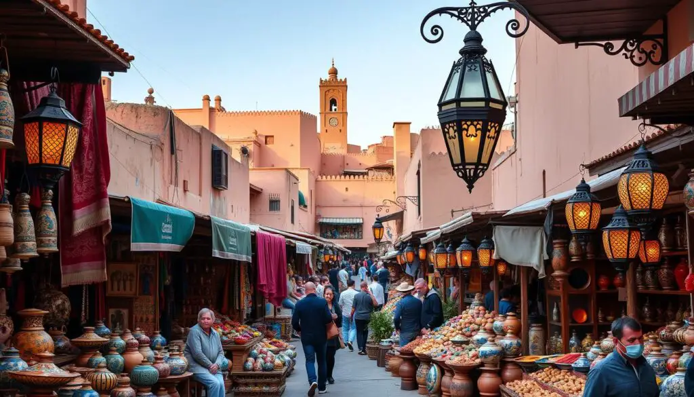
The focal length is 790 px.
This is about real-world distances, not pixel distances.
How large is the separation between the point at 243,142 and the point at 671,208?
140 feet

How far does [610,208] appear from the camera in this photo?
8641 mm

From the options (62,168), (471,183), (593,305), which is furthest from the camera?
(593,305)

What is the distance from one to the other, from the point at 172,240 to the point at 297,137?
43.8m

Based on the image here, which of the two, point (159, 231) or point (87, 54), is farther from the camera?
point (159, 231)

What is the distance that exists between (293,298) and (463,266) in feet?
22.1

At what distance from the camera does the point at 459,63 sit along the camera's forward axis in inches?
222

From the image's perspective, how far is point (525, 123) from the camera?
1530cm

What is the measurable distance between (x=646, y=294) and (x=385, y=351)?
230 inches

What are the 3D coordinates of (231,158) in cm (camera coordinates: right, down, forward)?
(-339, -117, 2334)

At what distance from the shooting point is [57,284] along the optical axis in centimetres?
736

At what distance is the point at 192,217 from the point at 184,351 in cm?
149

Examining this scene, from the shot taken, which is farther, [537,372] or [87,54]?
[537,372]

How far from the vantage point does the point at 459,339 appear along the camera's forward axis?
10.0m

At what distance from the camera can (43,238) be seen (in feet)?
16.8

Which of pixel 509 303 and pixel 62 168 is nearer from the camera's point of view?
pixel 62 168

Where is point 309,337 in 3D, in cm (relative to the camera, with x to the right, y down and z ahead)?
(-50, 185, 1056)

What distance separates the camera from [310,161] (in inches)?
2117

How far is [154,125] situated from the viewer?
15.6 meters

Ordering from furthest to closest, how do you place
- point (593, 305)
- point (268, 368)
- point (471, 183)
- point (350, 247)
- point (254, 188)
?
point (350, 247)
point (254, 188)
point (268, 368)
point (593, 305)
point (471, 183)

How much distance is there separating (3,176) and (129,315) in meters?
4.63

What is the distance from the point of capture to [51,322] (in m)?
6.76

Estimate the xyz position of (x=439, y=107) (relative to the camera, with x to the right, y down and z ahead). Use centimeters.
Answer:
(65, -64, 558)
